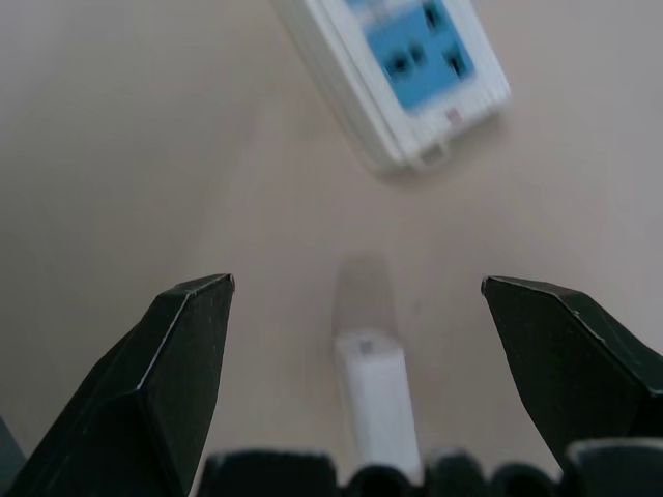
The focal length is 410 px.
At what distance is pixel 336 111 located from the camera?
0.18m

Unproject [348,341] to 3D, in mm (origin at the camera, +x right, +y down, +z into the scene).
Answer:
(10, 41, 180)

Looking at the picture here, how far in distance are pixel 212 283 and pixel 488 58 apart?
0.466 feet

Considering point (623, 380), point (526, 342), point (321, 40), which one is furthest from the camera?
point (321, 40)

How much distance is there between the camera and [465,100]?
0.531 ft

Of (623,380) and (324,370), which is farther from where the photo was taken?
(324,370)

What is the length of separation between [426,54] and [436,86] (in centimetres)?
1.2

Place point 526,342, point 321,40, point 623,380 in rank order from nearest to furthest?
point 623,380 < point 526,342 < point 321,40

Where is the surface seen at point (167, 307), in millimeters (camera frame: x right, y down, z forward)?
(-28, 11, 73)

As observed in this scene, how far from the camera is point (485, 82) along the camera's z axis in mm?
163

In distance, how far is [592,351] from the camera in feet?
0.21

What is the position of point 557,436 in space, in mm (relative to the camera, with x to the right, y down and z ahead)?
(43, 35, 74)

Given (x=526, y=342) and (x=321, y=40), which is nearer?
(x=526, y=342)

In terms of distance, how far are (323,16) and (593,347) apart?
137mm

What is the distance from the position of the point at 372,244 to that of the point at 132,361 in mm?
136

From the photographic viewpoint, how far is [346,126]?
18.2cm

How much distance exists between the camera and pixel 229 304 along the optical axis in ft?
0.35

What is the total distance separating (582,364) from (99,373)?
0.253 feet

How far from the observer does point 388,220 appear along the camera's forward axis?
18.8cm

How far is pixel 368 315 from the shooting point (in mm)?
187

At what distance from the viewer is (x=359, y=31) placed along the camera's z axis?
149 millimetres

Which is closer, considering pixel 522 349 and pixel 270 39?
pixel 522 349
